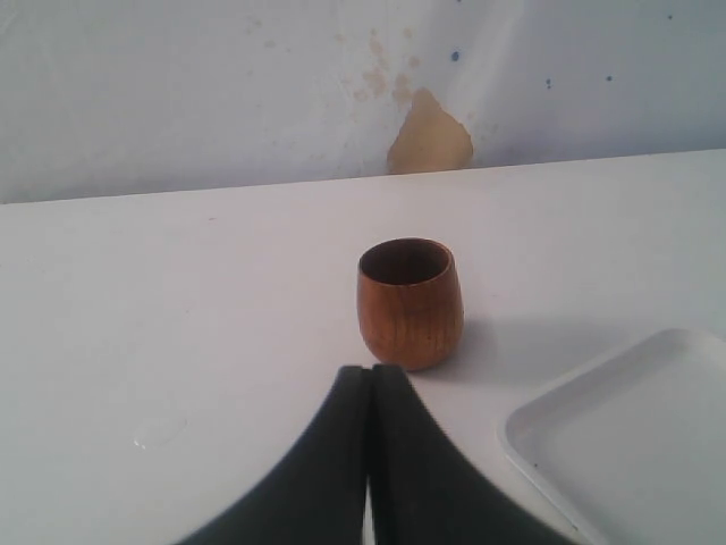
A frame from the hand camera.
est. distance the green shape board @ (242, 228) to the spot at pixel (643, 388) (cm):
not in view
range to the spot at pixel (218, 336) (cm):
46
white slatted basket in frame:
no
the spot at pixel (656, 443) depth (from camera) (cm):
32
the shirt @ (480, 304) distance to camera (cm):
no shirt in this image
